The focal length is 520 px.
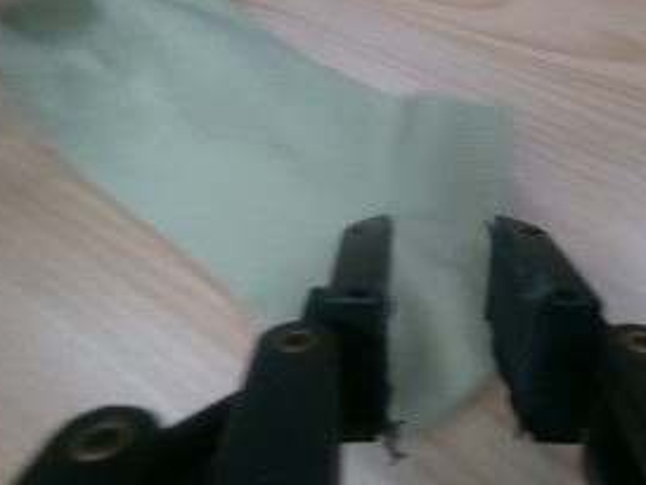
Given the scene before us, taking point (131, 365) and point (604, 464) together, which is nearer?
point (604, 464)

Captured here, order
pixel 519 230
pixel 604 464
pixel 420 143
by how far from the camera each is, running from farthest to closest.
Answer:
pixel 420 143 > pixel 519 230 > pixel 604 464

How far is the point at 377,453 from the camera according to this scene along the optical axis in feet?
0.47

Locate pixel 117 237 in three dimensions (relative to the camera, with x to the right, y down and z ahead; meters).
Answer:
(-0.067, -0.002, 0.179)

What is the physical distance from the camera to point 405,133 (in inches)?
6.35

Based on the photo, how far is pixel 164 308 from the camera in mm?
168

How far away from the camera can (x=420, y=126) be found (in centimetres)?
16.1

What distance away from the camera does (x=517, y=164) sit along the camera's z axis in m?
0.15

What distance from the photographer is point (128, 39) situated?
0.622ft

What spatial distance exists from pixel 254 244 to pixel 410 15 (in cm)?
9.6

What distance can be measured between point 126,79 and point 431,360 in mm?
142

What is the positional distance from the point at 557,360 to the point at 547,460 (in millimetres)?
78

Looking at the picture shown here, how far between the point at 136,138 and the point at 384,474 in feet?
0.44

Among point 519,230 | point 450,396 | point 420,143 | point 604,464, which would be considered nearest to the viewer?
point 604,464

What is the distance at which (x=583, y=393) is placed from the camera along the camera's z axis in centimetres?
7.0

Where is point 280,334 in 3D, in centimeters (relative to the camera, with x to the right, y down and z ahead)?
(-0.6, 1.3, 7.4)

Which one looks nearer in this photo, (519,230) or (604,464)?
(604,464)

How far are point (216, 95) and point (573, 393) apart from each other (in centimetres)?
14.8

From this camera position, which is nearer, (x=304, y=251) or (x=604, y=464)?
(x=604, y=464)

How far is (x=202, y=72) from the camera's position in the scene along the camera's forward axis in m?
0.18

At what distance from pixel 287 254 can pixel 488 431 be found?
78 millimetres

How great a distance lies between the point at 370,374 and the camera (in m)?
0.07

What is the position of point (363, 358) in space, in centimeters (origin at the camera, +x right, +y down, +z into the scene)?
(0.6, 1.7, 7.6)
